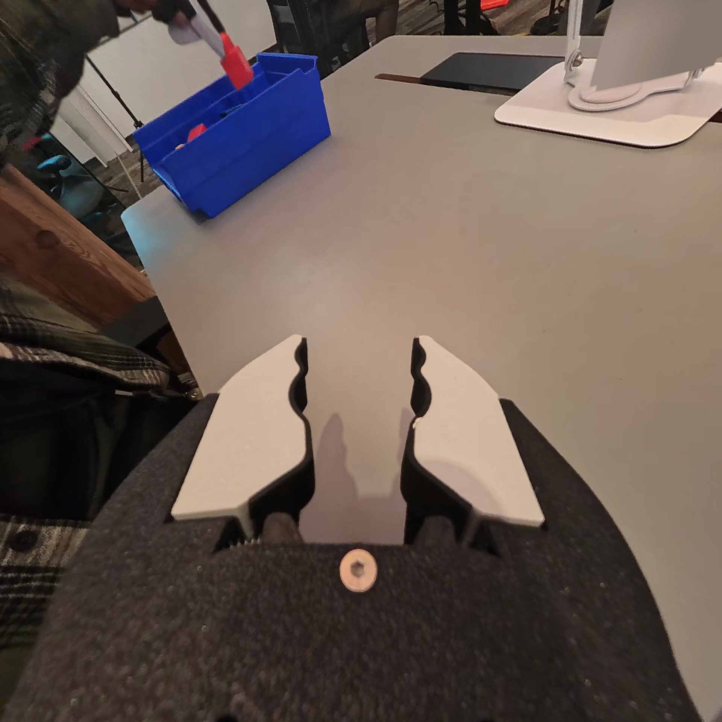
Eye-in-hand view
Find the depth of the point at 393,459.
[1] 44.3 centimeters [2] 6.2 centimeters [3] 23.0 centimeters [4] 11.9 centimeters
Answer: [3]
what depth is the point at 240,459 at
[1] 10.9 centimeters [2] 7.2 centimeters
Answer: [2]
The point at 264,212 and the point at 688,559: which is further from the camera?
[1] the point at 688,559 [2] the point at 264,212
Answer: [2]
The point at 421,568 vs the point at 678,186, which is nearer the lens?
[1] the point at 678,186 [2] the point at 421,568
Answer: [2]
